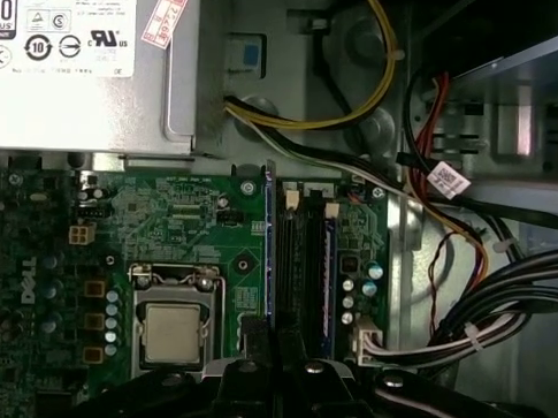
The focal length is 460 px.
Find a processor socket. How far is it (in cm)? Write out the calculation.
Pixel: (170, 331)
Opposite edges: (133, 320), (223, 318)
Size in pixels = sqrt((223 - 133)^2 + (320 - 318)^2) = 90 px
True size: about 4.9 cm
Distance = focal length * true size / size in pixels = 460 * 4.9 / 90 = 25.0 cm
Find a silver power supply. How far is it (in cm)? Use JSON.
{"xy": [15, 4], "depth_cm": 11.7}
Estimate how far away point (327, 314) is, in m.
0.240
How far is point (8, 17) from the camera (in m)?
0.117
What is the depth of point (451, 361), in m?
0.192
